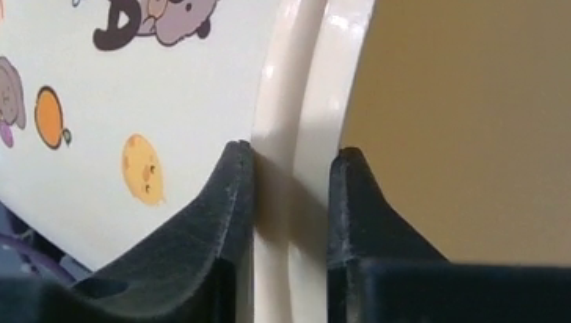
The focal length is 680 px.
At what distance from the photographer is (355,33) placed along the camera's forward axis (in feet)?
0.42

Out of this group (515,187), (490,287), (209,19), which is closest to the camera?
(490,287)

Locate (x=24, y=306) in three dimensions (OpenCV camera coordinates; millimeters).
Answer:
(-14, 7, 38)

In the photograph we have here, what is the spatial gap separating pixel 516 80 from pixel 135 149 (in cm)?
10.7

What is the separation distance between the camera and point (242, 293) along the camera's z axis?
9.2 centimetres

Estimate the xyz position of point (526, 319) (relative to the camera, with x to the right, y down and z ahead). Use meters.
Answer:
(0.012, 0.007, 0.033)

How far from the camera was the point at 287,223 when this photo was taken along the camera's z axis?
0.14m

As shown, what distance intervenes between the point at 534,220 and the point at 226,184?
0.445 feet

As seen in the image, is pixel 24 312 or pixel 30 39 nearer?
pixel 24 312

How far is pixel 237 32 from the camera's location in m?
0.15

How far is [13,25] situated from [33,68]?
1.9cm

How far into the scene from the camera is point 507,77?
186 mm

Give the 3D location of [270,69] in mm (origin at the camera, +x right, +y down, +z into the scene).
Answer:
(-3, -18, 135)

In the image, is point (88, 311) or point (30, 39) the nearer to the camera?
point (88, 311)

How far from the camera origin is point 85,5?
18.8 centimetres

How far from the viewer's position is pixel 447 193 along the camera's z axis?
182 millimetres

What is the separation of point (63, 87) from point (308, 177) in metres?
0.09

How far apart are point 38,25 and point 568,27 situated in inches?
6.33

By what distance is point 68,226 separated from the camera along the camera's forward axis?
22.1 cm

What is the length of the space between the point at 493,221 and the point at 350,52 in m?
0.10

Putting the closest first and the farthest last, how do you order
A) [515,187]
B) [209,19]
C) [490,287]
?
[490,287] → [209,19] → [515,187]

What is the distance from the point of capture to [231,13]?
0.493 feet
